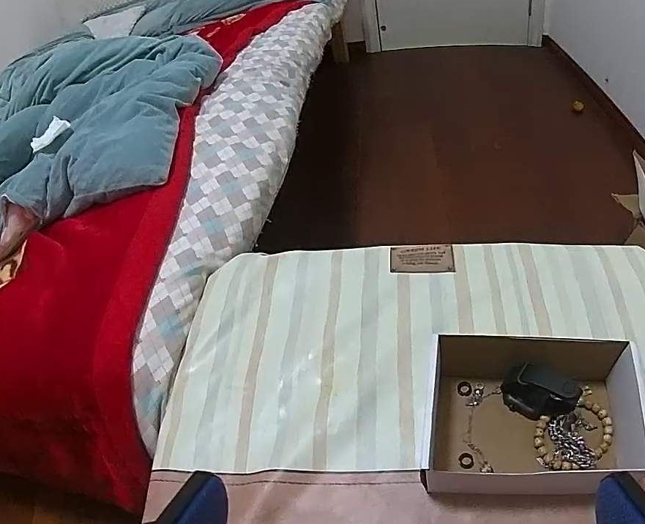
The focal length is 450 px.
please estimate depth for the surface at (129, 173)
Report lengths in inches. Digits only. 26.7
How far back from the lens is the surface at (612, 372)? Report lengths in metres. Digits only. 0.343
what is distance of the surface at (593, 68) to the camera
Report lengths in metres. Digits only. 1.562
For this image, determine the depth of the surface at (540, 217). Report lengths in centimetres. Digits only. 116.9
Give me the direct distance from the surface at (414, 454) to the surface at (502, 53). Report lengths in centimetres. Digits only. 226.5
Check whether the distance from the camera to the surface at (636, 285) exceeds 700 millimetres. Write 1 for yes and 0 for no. 0
